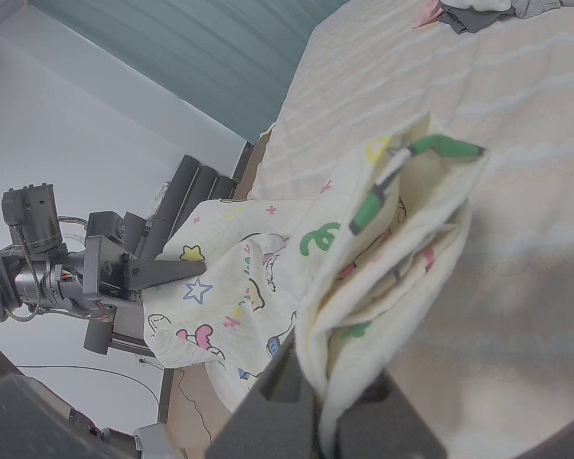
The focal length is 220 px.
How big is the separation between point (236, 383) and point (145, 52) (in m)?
2.18

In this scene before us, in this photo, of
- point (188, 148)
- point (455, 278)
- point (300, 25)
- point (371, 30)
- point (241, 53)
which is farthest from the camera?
point (188, 148)

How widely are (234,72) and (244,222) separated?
1.80 m

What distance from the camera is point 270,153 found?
1.913 feet

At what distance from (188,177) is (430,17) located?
189.0cm

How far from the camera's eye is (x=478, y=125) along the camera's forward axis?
0.16 m

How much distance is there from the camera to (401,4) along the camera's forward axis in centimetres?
35.7

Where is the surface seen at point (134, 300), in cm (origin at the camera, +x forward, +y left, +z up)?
(19.1, 14.4, -6.9)

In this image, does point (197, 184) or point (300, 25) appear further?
point (197, 184)

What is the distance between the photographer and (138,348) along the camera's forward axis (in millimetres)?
1442

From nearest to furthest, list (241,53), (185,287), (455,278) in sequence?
(455,278) → (185,287) → (241,53)

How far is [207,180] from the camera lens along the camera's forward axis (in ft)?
6.23

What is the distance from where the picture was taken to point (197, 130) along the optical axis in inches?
72.92

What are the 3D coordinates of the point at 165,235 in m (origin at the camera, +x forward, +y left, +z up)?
(1.627, 0.917, -0.059)

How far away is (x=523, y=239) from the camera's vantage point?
4.53 inches

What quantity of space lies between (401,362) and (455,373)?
0.152 feet

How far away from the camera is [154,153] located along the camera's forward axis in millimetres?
1696

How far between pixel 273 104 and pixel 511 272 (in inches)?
79.04

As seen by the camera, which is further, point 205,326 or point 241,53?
point 241,53

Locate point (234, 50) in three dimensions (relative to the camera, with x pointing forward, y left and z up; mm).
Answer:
(1320, 422, 1274)

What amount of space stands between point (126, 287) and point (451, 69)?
0.45m

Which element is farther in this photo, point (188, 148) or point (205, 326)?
point (188, 148)

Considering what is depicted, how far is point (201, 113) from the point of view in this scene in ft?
6.16
